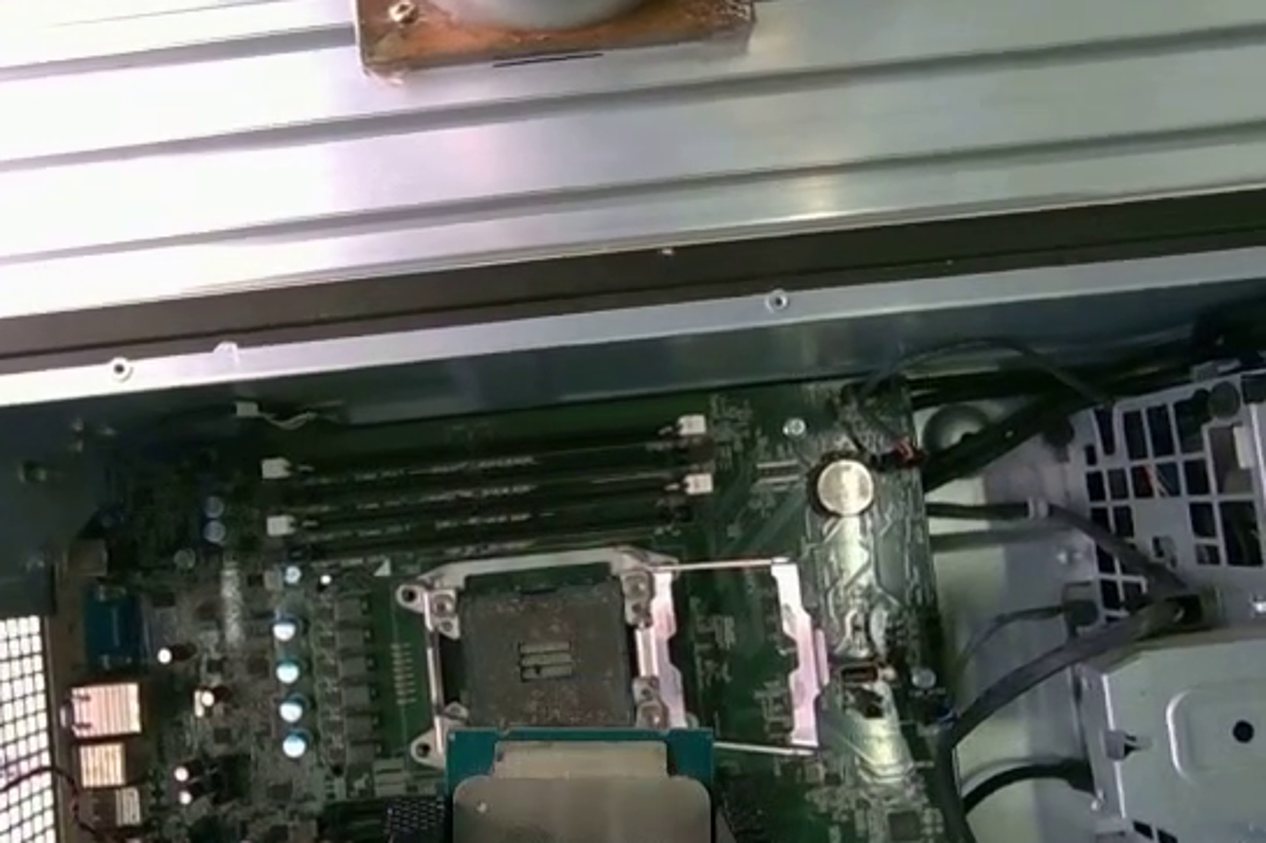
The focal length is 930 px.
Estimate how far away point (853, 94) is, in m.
0.367
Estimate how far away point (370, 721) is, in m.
0.326
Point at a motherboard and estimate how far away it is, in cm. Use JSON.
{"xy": [326, 593], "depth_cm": 33.6}
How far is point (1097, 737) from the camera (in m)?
0.255
